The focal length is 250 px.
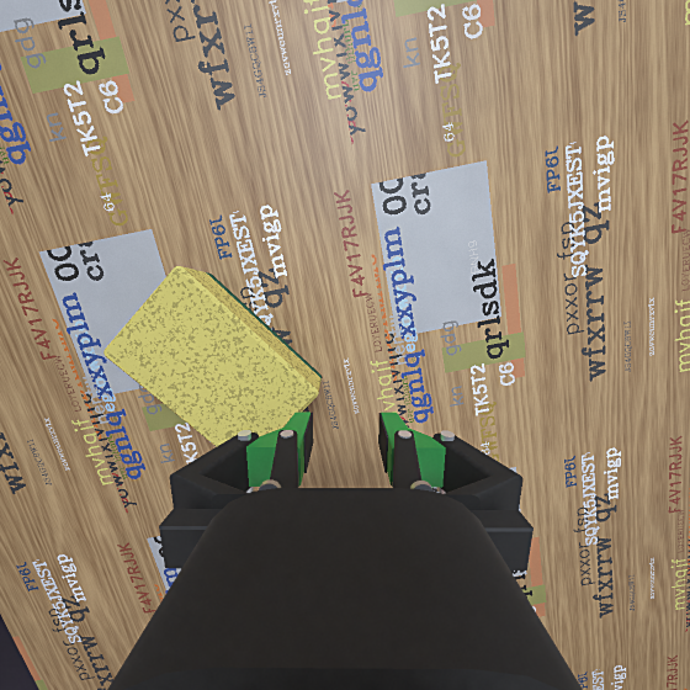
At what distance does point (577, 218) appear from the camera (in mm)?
155

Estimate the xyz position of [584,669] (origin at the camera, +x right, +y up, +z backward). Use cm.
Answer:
(20.2, -27.3, -21.3)

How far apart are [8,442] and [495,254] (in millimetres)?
343

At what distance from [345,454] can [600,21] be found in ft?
0.962

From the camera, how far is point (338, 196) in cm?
15.0

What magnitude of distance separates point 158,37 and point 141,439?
0.772 ft

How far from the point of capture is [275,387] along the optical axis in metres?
0.134

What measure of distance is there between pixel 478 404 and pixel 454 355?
40mm

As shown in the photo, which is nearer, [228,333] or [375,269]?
[228,333]

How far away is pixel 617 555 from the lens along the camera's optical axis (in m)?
0.195

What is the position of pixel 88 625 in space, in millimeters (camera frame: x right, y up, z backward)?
(-198, -216, -195)

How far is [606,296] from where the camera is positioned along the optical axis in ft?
0.536

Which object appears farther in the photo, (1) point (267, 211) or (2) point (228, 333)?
(1) point (267, 211)

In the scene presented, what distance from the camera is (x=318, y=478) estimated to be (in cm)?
17.9

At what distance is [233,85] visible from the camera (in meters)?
0.140

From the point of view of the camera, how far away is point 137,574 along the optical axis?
0.618ft
